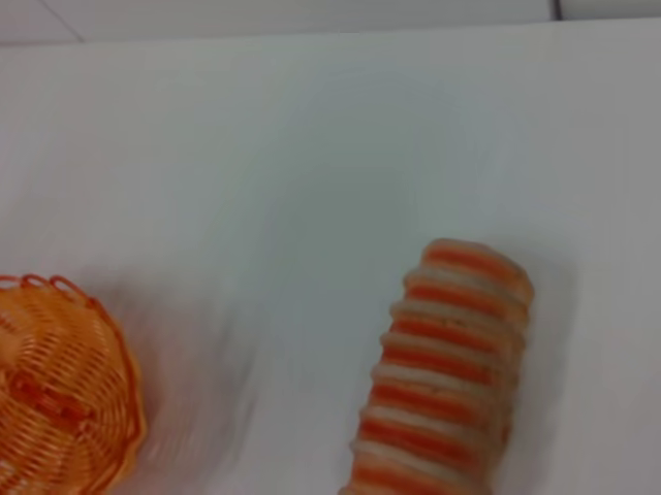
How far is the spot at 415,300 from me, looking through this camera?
The distance from the camera to the spot at 415,300 comes out to 284 millimetres.
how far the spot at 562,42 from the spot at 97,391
The spot at 562,42 and the spot at 97,391 are 322 millimetres apart.
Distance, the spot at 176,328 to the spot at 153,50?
Going straight from the spot at 176,328 to the spot at 153,50 covers 247 millimetres.
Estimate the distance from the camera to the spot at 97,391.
The depth of the spot at 97,391 is 345 millimetres.
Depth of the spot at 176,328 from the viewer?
Relative to the camera, the spot at 176,328 sits at a depth of 375 millimetres.
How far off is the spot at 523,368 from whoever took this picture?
The spot at 523,368 sits 285 millimetres from the camera.
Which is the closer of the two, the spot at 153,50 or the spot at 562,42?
The spot at 153,50 and the spot at 562,42 differ in depth, and the closer of them is the spot at 562,42.
